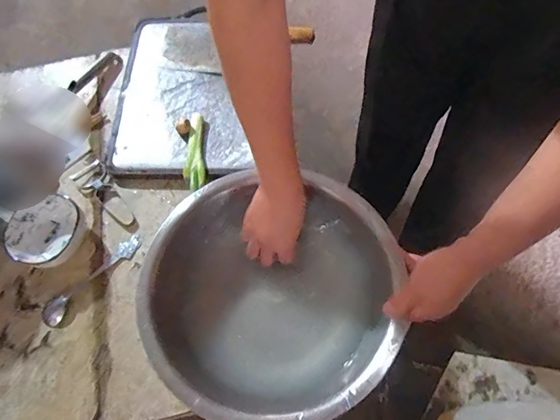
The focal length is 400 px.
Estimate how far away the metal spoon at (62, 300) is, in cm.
59.6
